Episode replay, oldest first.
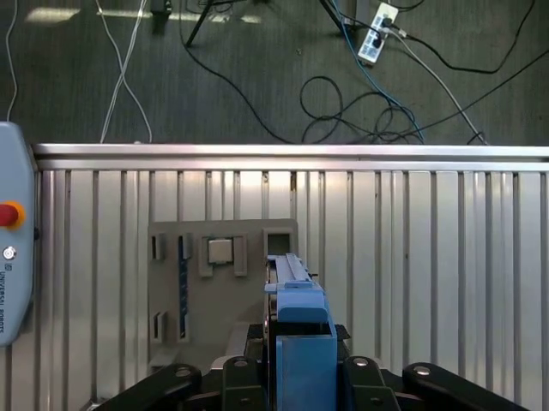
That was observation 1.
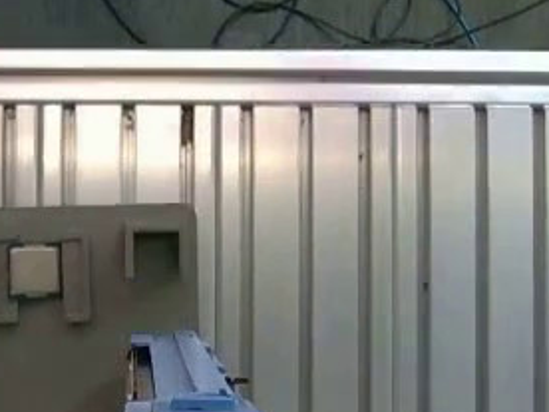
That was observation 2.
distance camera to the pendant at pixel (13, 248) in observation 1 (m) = 0.44
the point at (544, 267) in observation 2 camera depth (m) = 0.57
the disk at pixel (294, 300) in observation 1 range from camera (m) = 0.13
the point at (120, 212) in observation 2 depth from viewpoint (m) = 0.51
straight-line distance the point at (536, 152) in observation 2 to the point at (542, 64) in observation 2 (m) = 0.06
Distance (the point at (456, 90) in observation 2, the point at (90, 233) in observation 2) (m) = 0.27
